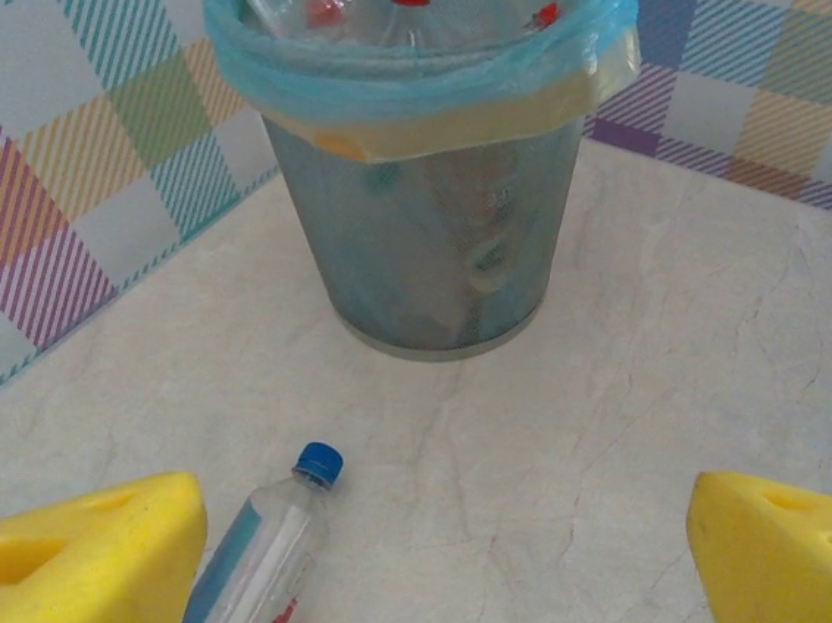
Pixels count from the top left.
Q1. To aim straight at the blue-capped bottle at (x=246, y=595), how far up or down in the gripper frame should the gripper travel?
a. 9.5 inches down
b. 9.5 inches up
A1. a.

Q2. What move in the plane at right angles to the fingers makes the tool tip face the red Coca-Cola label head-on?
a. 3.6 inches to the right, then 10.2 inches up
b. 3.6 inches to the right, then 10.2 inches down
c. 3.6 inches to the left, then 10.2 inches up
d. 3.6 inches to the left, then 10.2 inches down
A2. d.

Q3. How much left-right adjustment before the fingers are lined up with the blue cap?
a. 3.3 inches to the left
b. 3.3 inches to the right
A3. a.

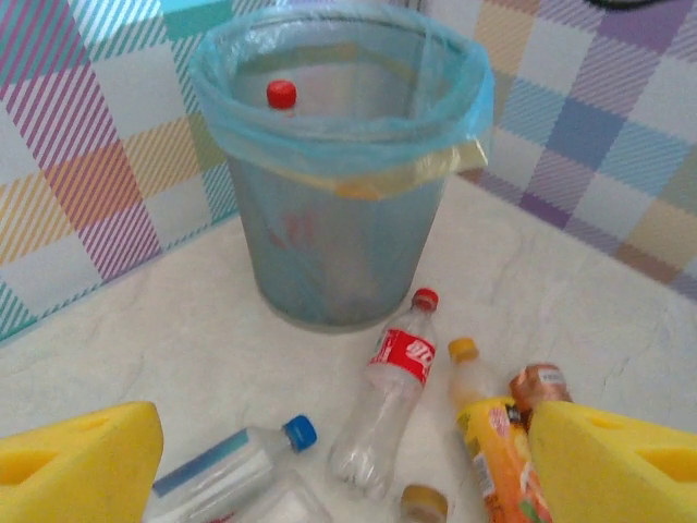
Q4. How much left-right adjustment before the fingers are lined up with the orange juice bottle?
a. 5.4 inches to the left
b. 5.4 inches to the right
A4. b.

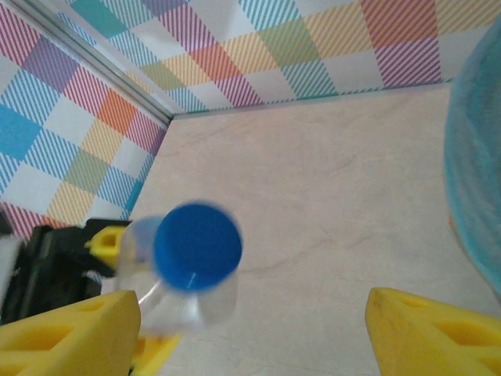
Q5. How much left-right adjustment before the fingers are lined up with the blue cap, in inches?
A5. 0.7 inches to the left

